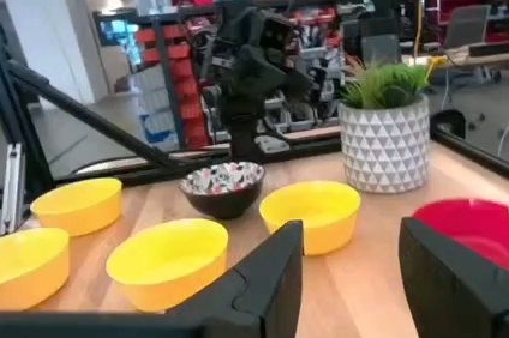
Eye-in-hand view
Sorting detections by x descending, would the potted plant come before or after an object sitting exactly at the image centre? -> Before.
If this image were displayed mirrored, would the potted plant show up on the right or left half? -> Left.
